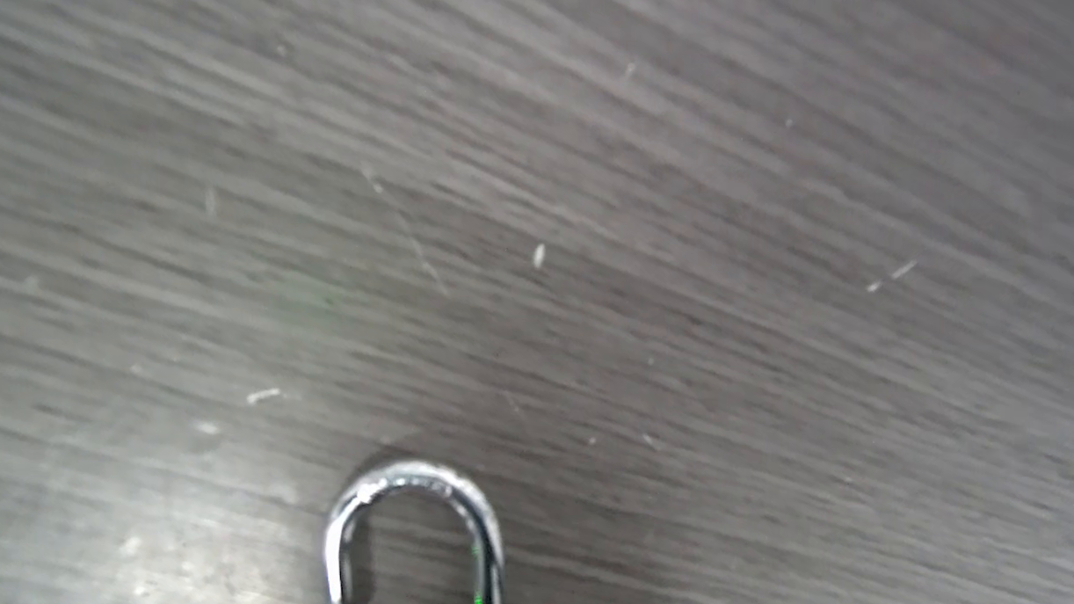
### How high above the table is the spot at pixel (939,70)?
about 0.0 in

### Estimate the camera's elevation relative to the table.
about 3.4 in

